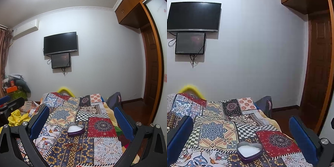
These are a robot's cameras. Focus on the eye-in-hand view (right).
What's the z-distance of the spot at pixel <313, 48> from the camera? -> About 75.2 in.
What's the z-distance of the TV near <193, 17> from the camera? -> About 46.5 in.
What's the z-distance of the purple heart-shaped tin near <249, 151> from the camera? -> About 14.9 in.
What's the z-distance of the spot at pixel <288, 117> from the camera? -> About 76.9 in.
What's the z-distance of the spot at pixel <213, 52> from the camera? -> About 58.0 in.
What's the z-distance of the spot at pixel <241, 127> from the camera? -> About 22.2 in.
